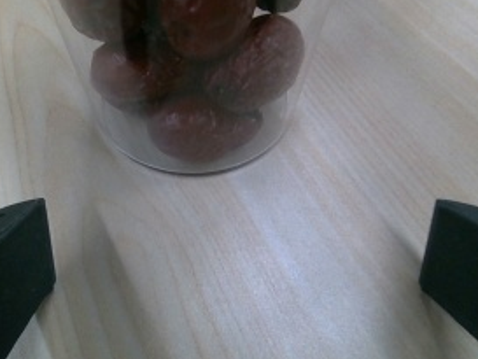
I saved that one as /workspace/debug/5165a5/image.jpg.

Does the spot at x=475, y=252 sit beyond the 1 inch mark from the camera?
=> Yes
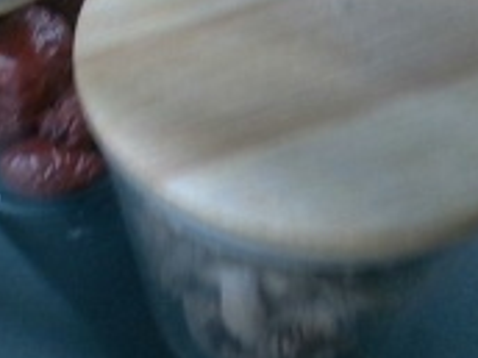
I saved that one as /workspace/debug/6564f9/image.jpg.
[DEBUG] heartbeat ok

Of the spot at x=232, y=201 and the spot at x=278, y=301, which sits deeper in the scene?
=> spot at x=278, y=301
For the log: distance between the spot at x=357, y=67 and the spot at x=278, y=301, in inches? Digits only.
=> 1.6
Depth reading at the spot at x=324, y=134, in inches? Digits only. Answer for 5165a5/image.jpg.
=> 4.7
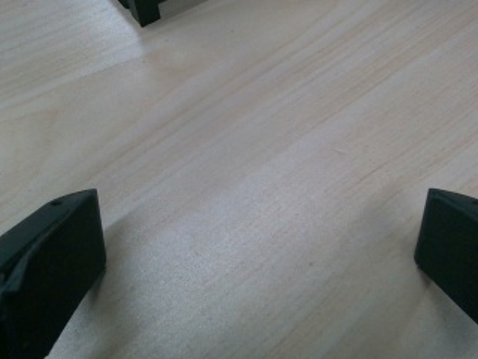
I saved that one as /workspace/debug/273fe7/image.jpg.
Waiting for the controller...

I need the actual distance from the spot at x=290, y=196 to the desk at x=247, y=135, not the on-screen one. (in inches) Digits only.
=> 1.1
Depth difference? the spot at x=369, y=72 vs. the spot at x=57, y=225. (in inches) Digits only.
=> 2.7
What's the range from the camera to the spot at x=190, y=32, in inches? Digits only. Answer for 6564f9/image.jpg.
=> 3.3
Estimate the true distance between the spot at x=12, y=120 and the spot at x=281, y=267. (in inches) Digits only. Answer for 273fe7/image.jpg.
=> 4.4
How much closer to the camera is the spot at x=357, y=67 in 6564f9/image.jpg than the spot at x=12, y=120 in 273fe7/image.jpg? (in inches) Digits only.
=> 1.5
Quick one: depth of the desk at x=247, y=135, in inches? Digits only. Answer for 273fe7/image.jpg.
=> 4.7
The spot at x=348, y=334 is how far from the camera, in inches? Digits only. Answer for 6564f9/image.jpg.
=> 4.4
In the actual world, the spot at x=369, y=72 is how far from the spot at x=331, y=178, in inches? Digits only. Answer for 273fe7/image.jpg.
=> 2.1
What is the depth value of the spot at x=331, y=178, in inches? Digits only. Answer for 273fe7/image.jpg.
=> 4.4
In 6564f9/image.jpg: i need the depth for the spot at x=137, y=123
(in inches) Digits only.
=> 3.0
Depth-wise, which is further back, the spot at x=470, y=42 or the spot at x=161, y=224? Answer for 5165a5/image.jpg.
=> spot at x=470, y=42
